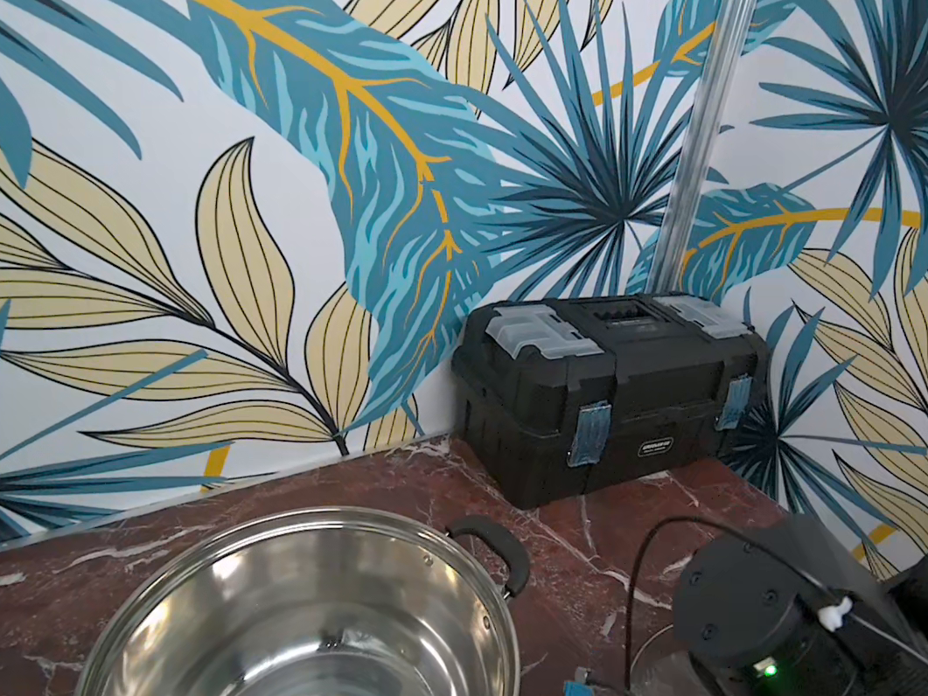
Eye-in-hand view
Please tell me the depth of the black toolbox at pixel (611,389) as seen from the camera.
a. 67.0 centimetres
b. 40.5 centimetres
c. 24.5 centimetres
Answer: a.
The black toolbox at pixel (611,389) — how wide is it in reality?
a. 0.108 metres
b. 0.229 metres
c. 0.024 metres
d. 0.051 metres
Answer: b.
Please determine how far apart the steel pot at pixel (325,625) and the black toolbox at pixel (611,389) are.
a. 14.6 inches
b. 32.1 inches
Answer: a.
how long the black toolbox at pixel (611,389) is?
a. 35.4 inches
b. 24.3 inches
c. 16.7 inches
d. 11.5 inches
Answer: c.
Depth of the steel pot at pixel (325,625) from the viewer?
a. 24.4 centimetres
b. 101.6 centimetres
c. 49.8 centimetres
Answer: c.
